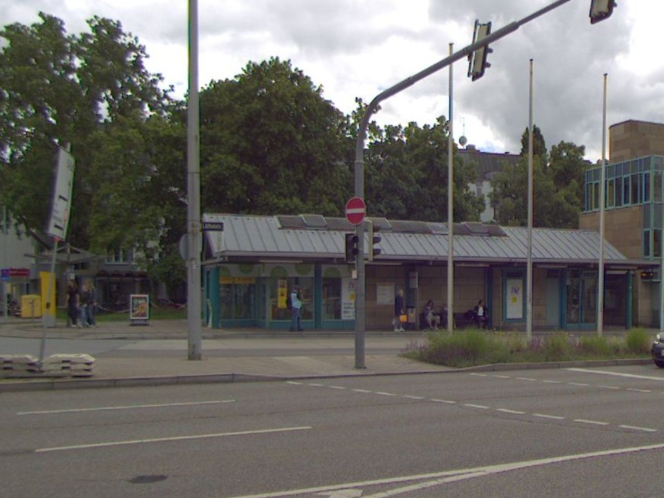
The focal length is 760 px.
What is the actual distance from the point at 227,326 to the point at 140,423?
17.9 meters

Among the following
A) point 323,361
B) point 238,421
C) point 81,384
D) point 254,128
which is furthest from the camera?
point 254,128

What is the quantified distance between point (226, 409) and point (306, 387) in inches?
108

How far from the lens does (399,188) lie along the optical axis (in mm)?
51435

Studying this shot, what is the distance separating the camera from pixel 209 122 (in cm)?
5468

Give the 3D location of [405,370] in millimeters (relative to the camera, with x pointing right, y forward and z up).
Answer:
(1595, 16165, -2509)

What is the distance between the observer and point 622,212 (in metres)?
39.3

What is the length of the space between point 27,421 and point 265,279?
21.6 metres

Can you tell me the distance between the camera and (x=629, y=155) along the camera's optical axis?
39318 millimetres

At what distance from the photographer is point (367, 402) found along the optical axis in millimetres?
10750

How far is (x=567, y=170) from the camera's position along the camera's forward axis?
63.6 meters

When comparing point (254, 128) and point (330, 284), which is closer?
point (330, 284)

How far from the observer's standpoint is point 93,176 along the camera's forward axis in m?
57.8

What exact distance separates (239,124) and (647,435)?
43516 mm

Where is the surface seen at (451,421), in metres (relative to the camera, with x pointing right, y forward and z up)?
(1.42, 8.91, -1.98)

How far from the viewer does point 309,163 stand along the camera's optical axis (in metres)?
57.4

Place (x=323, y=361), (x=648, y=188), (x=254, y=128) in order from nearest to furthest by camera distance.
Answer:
(x=323, y=361) < (x=648, y=188) < (x=254, y=128)

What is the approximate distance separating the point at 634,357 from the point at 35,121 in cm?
4516

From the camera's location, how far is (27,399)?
1136 cm

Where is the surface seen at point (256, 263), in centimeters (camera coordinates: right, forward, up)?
(-299, 3218, -62)

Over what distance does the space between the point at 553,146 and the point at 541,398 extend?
57373mm

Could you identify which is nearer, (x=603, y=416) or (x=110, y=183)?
(x=603, y=416)

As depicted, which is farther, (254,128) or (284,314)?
(254,128)
